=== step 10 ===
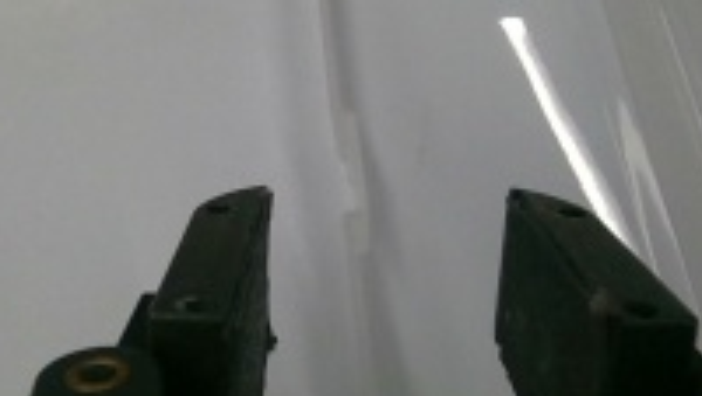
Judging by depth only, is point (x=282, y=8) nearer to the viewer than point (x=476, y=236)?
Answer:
no
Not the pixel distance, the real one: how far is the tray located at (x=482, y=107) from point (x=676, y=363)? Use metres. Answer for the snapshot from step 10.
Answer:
0.108
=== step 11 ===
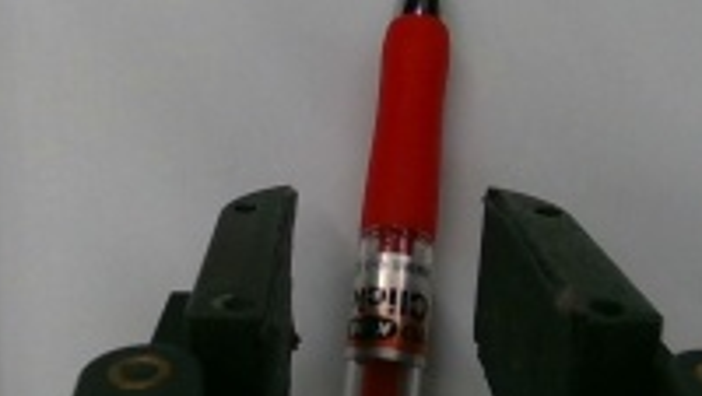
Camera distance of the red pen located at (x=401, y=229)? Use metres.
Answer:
0.112
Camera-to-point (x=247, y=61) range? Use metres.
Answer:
0.133
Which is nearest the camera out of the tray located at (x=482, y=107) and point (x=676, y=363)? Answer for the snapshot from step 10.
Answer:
point (x=676, y=363)
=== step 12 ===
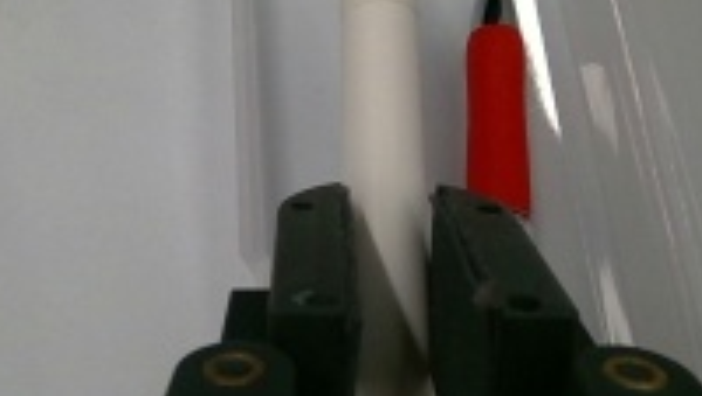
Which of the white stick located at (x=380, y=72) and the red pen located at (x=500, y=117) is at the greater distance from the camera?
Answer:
red pen
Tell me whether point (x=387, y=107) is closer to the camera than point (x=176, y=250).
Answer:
yes
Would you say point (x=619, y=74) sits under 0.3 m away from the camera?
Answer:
yes
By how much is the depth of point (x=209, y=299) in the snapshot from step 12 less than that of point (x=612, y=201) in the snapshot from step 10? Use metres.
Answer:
0.023
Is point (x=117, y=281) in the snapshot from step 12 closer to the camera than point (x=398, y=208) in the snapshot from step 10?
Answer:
yes
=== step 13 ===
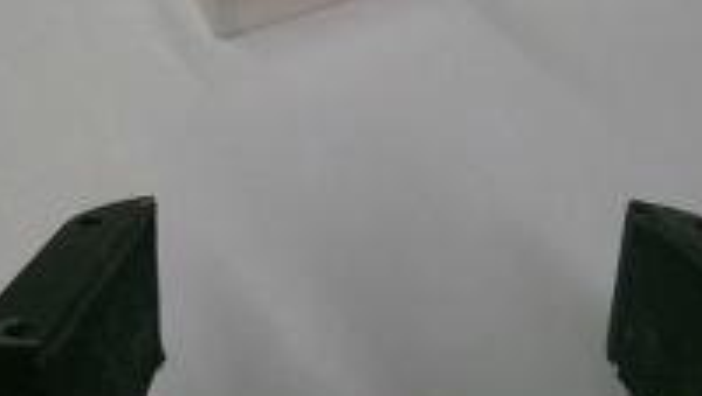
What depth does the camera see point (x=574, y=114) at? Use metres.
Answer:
0.168
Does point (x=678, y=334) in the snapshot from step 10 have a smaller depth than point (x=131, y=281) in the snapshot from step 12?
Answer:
yes
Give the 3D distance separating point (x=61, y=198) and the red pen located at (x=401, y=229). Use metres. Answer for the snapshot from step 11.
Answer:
0.056
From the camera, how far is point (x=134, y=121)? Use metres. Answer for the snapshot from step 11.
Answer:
0.129
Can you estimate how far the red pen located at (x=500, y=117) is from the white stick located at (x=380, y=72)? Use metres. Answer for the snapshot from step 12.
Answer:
0.043
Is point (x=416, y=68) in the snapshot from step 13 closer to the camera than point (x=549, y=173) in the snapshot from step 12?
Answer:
no
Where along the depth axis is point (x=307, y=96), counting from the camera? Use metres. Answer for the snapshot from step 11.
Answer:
0.131
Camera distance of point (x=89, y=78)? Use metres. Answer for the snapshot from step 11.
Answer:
0.132
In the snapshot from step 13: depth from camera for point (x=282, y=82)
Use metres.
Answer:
0.175
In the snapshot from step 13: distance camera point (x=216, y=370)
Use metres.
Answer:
0.135
